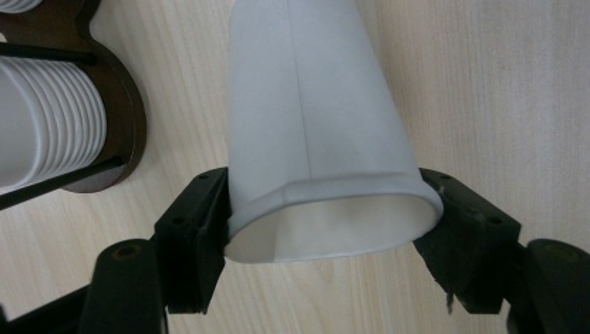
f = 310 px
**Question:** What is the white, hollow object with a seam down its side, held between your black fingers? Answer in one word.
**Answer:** Cup

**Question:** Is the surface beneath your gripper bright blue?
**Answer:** No, the surface is a pale wood-grain colour.

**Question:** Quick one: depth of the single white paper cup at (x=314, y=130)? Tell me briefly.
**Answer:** Maybe 6.4 centimeters.

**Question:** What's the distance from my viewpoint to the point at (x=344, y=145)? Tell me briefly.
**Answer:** Close to 6.3 centimeters.

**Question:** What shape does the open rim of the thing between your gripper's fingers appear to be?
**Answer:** The open rim looks like a flattened oval.

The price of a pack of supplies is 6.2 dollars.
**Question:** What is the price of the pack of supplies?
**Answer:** 6.2 dollars

